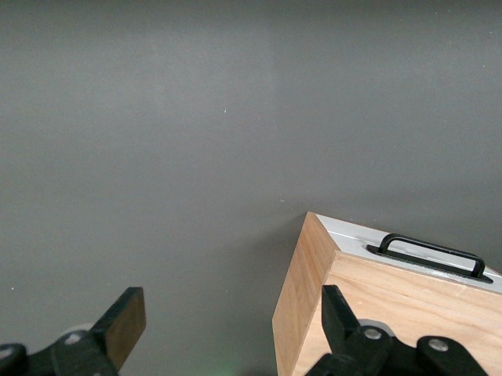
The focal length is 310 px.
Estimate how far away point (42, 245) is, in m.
0.617
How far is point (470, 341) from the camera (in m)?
0.424
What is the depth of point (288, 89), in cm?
56.1
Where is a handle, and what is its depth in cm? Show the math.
Location: (382, 251)
Endpoints: (381, 242), (483, 268)
Apparent span = √((483 − 381)² + (268 − 242)²) = 105 px
True span ≈ 16.4 cm
Depth = focal length × true span ÷ apparent span = 310 × 16.4 ÷ 105 = 48.4 cm
